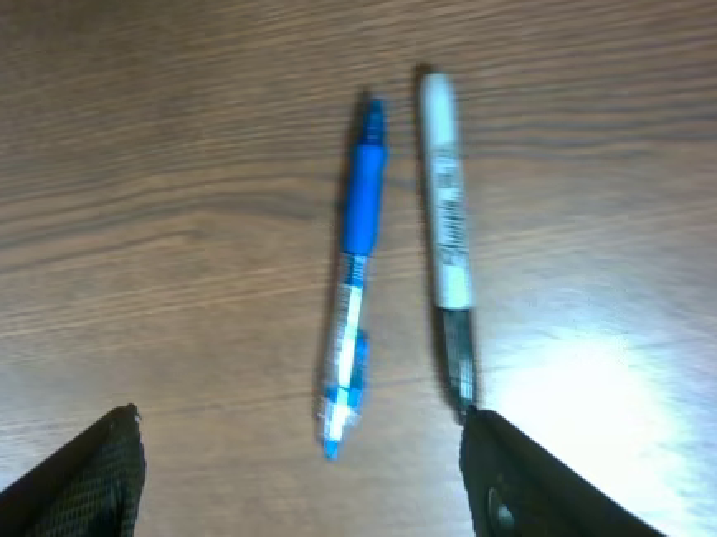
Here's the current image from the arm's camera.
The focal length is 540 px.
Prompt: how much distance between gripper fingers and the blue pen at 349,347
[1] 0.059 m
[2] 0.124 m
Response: 2

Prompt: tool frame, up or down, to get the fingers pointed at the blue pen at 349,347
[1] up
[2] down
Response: 2

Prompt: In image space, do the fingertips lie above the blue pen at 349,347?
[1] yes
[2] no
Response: 2

